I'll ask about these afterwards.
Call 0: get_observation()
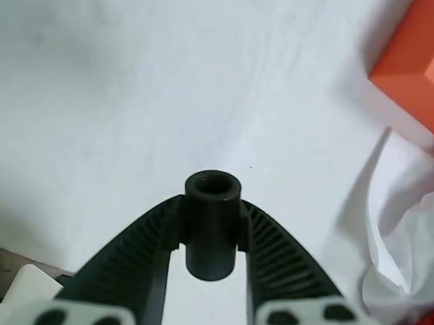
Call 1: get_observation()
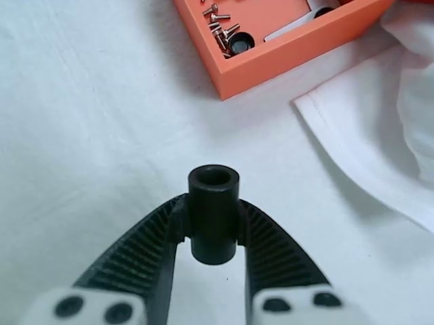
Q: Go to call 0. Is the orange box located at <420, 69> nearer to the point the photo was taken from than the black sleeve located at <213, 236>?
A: no
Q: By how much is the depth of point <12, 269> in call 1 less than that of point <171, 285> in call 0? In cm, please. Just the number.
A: 4.5
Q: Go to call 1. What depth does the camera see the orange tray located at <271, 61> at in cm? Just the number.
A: 16.1
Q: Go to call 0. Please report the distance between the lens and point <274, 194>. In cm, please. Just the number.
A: 24.6
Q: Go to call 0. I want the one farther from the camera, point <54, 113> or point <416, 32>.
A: point <416, 32>
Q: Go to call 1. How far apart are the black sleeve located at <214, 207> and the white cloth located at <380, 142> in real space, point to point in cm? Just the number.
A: 12.5
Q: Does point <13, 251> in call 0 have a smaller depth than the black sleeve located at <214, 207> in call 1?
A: no
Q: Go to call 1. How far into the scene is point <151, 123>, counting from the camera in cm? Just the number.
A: 19.4
